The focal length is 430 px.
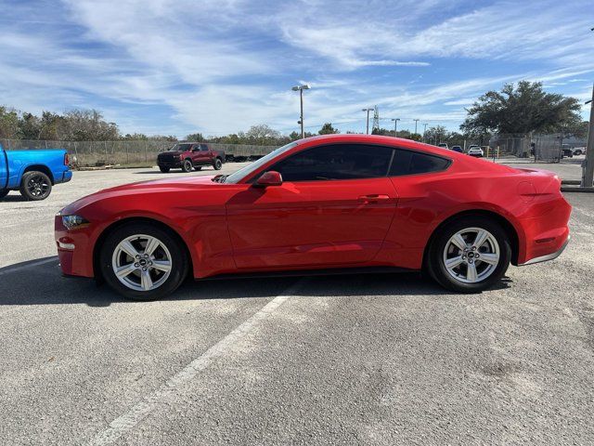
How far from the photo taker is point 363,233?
3.98m

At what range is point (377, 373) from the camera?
2748mm

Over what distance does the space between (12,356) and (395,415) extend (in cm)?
265

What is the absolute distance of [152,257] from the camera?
156 inches

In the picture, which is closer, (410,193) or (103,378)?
(103,378)

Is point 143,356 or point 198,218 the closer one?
point 143,356

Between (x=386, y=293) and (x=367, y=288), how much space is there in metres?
0.22

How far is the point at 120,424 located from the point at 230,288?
6.96ft

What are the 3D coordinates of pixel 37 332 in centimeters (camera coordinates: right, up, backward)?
(-206, -87, -340)

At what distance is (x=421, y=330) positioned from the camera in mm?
3355

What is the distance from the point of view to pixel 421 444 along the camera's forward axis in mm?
2117

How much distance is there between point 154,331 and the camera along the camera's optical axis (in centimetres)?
340

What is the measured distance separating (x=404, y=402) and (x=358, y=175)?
2202 mm

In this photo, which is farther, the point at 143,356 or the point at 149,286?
the point at 149,286

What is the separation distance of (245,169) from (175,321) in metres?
1.68

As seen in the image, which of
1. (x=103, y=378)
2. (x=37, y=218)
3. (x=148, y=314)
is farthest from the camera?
(x=37, y=218)

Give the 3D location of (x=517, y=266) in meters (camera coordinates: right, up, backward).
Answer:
(2.33, -0.46, -4.53)

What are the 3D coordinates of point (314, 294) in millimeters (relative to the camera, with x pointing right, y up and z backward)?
(166, -688, -4152)

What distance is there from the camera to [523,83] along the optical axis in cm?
6962

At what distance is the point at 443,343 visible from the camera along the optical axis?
315 centimetres

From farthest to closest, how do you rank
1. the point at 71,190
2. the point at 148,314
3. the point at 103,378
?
the point at 71,190 > the point at 148,314 > the point at 103,378

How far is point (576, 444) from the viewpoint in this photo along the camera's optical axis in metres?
2.10

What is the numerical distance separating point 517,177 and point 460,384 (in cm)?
232
